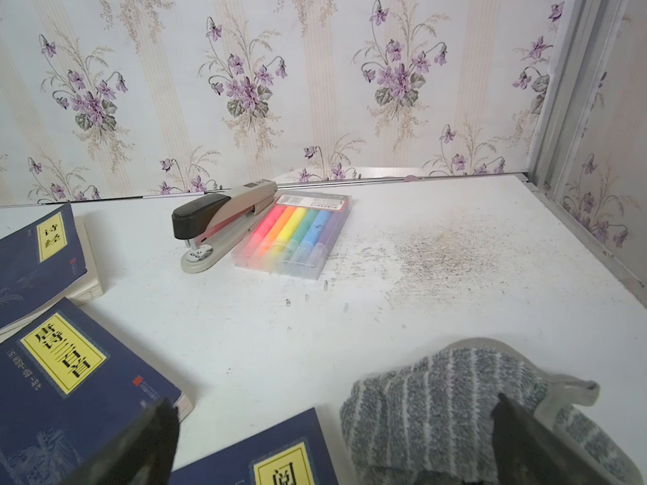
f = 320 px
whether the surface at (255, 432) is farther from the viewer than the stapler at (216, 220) no
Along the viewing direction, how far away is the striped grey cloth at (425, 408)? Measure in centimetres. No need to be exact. 17
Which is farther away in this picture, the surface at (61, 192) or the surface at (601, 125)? surface at (61, 192)
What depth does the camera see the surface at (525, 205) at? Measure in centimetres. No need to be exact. 40
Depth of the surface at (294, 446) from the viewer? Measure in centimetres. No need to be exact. 20
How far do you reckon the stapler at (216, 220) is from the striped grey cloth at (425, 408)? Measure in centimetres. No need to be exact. 27
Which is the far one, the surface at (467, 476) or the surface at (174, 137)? surface at (174, 137)
